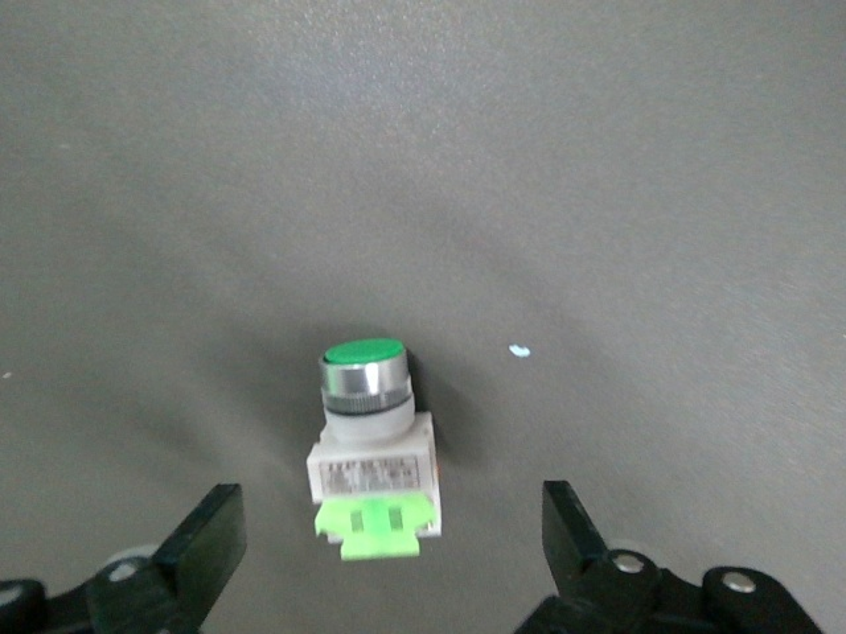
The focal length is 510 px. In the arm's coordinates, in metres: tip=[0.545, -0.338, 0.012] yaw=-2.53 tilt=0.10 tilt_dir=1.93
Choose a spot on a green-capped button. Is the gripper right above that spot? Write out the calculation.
Green-capped button: at (370, 448)
Spot straight below the gripper: (394, 516)
Gap right in the image ≈ -0.005 m
Gap up in the image ≈ 0.028 m
Image right, in the arm's axes = (cos(yaw), sin(yaw)) = (cos(-2.53), sin(-2.53)) = (-0.819, -0.574)
Image up, in the arm's axes = (-sin(yaw), cos(yaw)) = (0.574, -0.819)
Move = gap right × image right + gap up × image up = -0.005 × (-0.819, -0.574) + 0.028 × (0.574, -0.819) = (0.020, -0.020) m
New position = tip + move = (0.545, -0.338) + (0.020, -0.020) = (0.565, -0.358) m
Length of the move = √(0.020² + (-0.020)²) = 0.028 m
Lined up (within 0.02 m)? 0.028 ≥ 0.02, so no
